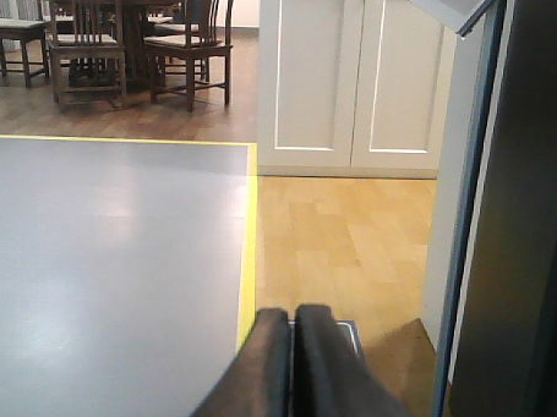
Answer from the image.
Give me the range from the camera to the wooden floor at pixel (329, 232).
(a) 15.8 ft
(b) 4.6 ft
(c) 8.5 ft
c
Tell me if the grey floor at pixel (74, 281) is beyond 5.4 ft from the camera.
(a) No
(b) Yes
b
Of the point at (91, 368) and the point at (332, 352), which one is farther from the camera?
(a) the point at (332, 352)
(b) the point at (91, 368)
b
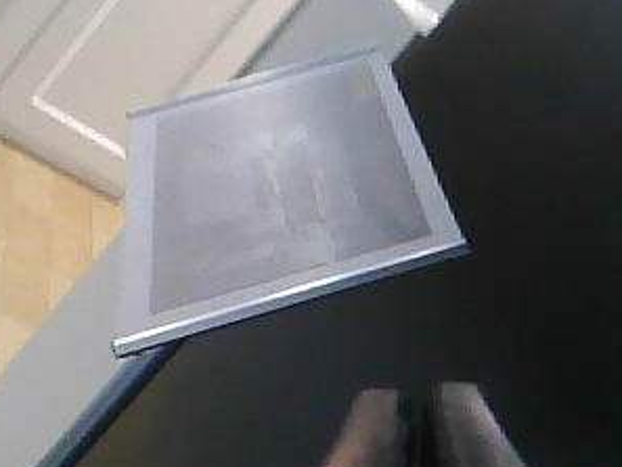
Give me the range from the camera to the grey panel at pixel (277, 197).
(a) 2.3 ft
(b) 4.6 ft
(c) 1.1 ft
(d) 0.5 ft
a
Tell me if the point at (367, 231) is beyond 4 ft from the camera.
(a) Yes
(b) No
b
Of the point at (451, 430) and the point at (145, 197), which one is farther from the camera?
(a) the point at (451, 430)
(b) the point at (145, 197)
b
